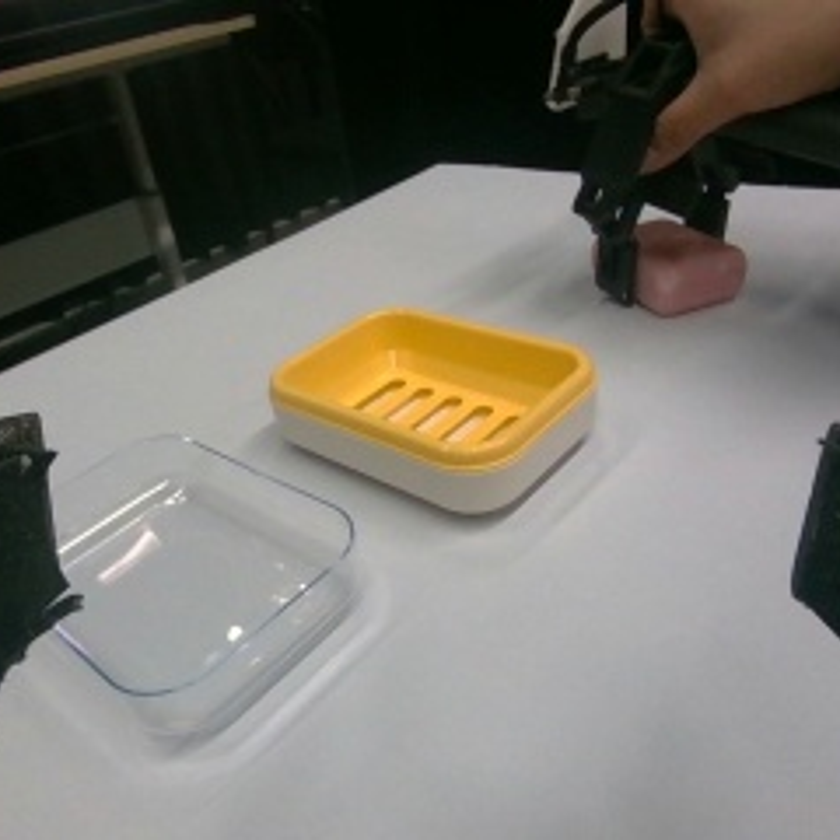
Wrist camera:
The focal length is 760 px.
**Question:** After setting the jaws for the yellow soap dish near x=439, y=400 and then reaching for the pink soap bar near x=691, y=267, is the jaw gap too narrow or too wide?
**Answer:** too wide

**Question:** If the length of the yellow soap dish near x=439, y=400 is found by multiplying the length of the pink soap bar near x=691, y=267 by some factor, would a factor smaller than 1 be wrong?
**Answer:** yes

